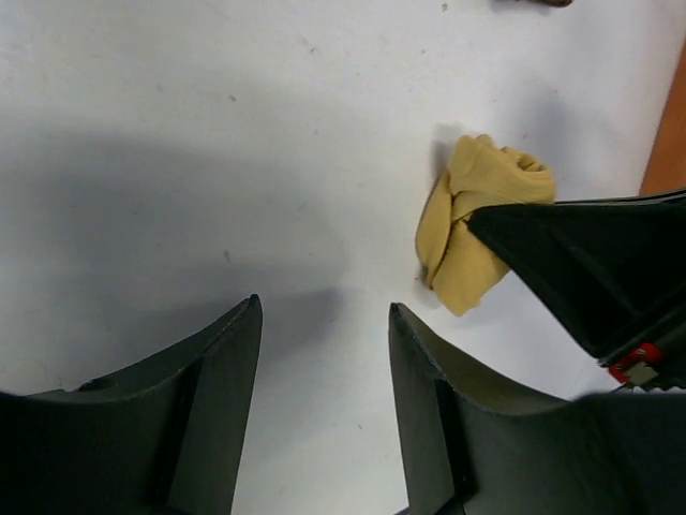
Q: How far away from the viewer does the point at [211, 211] sit?
A: About 5.4 in.
Q: Tell me if the point at [654, 163] is beyond 9 in from the camera.
A: Yes
Q: quick q: the point at [176, 380] farther from cam than the point at [682, 214]?
A: No
